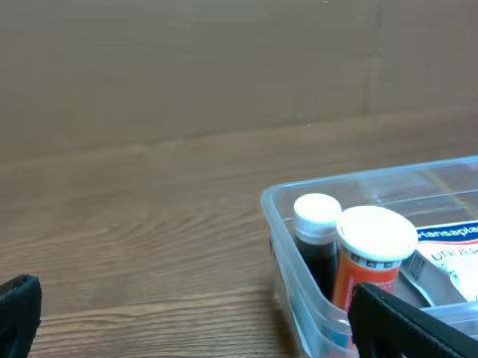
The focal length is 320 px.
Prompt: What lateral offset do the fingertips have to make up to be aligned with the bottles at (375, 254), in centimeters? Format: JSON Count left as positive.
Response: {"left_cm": -7.8}

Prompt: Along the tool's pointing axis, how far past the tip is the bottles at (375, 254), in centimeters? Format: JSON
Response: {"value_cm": 3.9}

